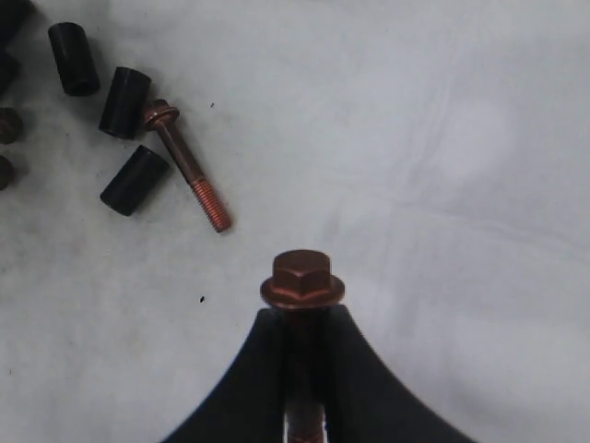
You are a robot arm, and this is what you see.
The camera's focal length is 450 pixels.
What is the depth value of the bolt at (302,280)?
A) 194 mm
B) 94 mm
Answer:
B
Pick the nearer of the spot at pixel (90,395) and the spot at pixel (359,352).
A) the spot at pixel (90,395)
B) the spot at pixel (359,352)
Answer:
B
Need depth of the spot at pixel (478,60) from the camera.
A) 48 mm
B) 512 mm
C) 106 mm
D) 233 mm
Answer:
D
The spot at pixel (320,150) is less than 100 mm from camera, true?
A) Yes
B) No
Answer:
B
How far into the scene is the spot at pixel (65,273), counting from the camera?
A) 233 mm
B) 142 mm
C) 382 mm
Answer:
A
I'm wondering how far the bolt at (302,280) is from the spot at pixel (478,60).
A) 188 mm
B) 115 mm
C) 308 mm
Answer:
A
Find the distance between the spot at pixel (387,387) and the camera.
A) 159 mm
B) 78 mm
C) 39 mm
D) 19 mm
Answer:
B
